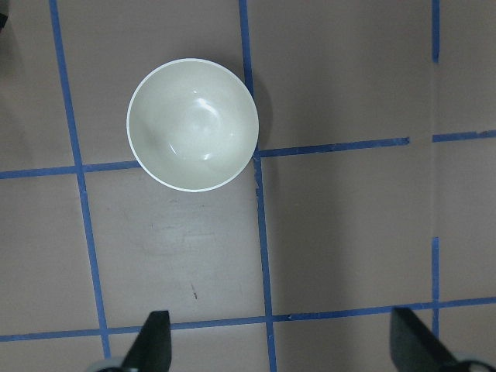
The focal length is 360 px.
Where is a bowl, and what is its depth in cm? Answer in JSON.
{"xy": [191, 123], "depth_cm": 47.2}
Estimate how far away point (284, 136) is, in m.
0.480
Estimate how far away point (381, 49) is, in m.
0.462
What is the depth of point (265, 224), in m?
0.498
